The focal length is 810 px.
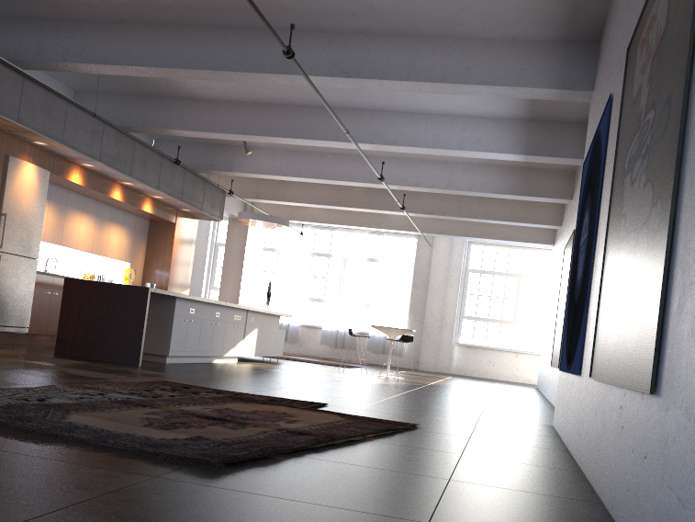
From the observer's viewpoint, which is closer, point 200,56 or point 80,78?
point 200,56

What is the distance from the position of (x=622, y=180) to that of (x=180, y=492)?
10.2 ft

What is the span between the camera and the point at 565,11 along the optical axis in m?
7.90

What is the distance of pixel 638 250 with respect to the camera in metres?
3.72

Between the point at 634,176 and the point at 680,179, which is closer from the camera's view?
the point at 680,179

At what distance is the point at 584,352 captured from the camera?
5916 millimetres

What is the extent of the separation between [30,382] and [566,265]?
956 cm

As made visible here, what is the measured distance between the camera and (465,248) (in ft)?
75.6

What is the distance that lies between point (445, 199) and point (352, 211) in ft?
12.7

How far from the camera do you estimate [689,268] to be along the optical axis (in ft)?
8.60

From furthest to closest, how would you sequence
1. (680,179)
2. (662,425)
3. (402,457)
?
(402,457) → (680,179) → (662,425)

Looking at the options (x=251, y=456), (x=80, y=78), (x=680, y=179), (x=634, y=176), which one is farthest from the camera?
(x=80, y=78)

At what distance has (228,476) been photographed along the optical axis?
3.41 meters

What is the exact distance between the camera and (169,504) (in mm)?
2756

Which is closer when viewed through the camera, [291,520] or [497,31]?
[291,520]

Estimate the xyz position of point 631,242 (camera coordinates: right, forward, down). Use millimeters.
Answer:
(1388, 4012, -90)

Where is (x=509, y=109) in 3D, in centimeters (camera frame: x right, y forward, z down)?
(218, 1116, -203)

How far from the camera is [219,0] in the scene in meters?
8.65

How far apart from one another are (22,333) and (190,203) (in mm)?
4772

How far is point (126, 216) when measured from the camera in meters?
14.9

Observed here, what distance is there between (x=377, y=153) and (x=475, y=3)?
6.77 metres

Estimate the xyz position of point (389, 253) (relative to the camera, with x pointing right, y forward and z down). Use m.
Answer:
(1.20, 23.27, -0.21)

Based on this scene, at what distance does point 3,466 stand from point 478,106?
9.14 m
